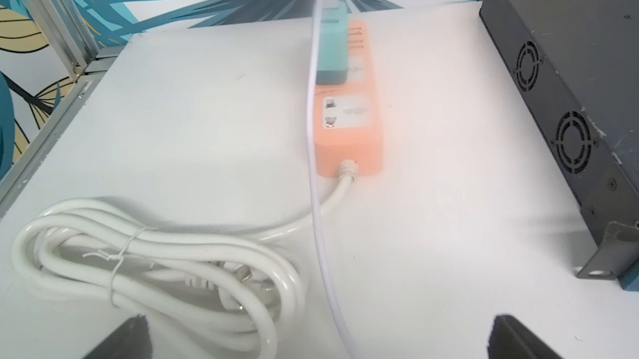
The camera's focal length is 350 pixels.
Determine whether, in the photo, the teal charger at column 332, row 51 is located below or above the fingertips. above
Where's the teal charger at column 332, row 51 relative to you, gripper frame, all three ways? 1.0 centimeters to the right, 2.2 centimeters up, 18.4 centimeters forward
